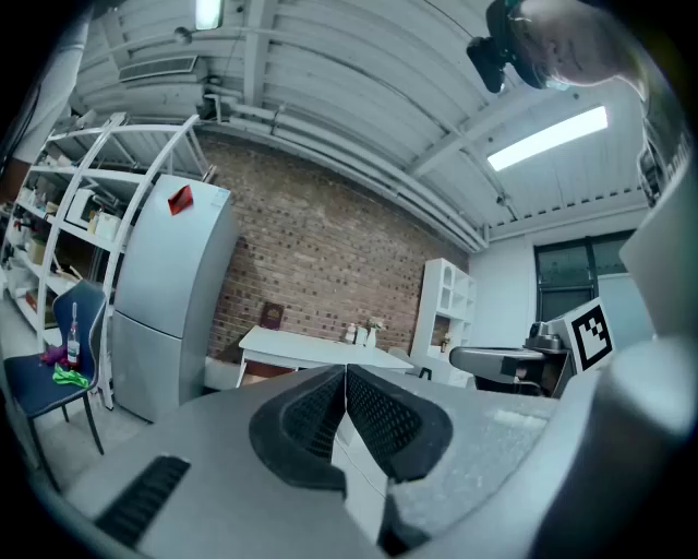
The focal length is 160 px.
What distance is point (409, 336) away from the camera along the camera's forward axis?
1970 mm

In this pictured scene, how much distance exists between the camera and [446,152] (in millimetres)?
1303

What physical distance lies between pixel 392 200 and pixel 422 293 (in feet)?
4.25

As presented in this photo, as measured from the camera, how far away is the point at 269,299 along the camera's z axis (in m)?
1.36

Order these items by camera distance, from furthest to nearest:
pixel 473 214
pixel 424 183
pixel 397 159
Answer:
pixel 473 214, pixel 424 183, pixel 397 159

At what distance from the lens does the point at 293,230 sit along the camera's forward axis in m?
1.50

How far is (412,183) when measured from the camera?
1.63 m

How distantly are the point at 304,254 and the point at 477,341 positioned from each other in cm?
279.0

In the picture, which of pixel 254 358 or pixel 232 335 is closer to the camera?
pixel 254 358

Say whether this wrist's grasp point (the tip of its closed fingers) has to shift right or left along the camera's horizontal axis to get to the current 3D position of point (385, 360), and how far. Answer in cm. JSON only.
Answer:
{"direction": "right", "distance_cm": 29.0}

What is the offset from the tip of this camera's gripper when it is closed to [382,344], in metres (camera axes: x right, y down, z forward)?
(0.387, 0.680, 1.682)

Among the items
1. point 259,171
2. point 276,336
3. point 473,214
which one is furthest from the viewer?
point 473,214

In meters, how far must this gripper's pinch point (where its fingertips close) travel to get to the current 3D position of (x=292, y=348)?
1.01

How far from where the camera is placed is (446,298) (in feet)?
6.18

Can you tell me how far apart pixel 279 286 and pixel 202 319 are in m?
0.68

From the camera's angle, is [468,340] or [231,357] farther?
[468,340]

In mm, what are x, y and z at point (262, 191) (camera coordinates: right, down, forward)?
(-832, -867, 1394)

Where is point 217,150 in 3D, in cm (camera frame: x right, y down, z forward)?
(-138.2, -138.7, 120.1)

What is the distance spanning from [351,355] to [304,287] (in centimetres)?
73.0

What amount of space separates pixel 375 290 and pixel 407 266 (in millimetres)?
585

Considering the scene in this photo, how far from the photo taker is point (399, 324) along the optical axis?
1915mm

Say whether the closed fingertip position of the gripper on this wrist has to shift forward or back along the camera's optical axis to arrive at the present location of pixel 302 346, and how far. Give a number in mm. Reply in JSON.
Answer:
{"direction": "forward", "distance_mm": 976}

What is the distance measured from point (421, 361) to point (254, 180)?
2.61m

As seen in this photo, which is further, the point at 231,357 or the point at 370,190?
the point at 370,190

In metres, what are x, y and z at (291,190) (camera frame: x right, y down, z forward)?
(-0.569, -0.917, 1.516)

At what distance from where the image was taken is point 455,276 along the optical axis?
6.575 ft

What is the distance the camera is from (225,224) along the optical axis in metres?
0.87
